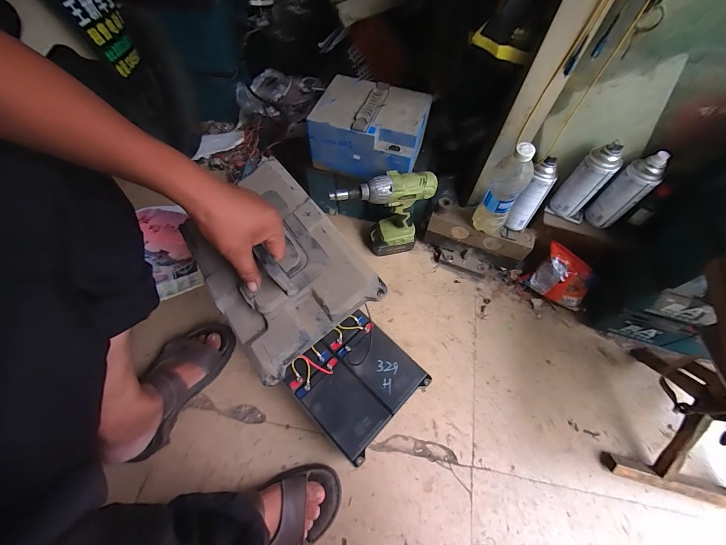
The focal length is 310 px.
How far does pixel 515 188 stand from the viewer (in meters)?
0.572

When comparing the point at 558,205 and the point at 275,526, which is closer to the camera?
the point at 275,526

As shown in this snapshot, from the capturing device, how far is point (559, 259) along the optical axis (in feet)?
2.345

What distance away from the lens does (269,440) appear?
23.72 inches

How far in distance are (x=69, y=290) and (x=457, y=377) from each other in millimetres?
659

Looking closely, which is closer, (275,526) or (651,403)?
(275,526)

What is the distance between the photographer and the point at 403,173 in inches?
25.31

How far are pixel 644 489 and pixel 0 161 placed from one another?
3.459ft

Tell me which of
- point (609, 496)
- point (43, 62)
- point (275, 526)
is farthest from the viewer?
point (609, 496)

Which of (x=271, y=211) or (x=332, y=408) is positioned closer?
(x=271, y=211)

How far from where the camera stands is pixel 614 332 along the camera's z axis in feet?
2.375

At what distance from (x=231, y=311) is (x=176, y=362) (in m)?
0.273

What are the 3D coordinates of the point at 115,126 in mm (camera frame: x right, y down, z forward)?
(-225, -132, 278)

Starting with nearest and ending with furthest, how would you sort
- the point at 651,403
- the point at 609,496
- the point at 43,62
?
the point at 43,62
the point at 609,496
the point at 651,403

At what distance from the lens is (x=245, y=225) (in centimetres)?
34.3

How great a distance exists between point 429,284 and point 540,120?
16.12 inches

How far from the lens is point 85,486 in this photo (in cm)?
20.9

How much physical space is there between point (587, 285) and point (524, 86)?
1.598 feet

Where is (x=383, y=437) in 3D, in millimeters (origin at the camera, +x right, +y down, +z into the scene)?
(42, 326, 606)

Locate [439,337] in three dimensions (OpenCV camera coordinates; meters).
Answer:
(0.179, 0.150, 0.710)

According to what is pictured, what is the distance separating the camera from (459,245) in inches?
30.81

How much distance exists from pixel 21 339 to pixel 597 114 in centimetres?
89.8

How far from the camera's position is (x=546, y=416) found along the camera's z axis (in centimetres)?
63.5
